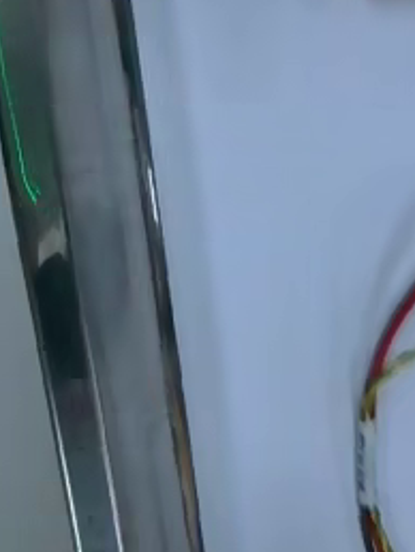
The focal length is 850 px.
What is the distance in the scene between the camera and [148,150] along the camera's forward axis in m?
0.189

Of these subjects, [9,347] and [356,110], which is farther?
[9,347]

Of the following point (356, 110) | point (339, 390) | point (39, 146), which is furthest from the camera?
point (339, 390)

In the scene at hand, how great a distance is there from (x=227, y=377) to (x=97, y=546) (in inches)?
1.89

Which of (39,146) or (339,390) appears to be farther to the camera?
(339,390)

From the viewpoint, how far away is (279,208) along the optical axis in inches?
7.50

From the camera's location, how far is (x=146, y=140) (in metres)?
0.188

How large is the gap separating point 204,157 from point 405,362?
0.222 feet

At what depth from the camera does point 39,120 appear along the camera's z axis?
0.522 feet

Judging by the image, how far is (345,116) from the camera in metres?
0.182

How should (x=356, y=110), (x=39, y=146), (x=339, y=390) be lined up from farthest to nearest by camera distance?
1. (x=339, y=390)
2. (x=356, y=110)
3. (x=39, y=146)

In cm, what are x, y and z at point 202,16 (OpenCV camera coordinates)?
(-0.1, -5.6, 17.9)

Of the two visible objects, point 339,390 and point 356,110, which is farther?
point 339,390

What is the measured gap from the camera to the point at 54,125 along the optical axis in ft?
0.529

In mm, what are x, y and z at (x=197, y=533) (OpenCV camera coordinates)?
(-2, 65, 218)

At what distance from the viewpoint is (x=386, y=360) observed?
199mm

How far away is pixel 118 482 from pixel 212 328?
4.1 centimetres

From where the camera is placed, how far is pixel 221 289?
198mm

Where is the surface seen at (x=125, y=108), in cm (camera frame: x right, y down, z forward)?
(-1.8, -3.6, 18.3)

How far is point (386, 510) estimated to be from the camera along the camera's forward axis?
212mm

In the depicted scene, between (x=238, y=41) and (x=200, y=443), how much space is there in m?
0.097

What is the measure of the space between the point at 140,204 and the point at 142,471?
61 millimetres
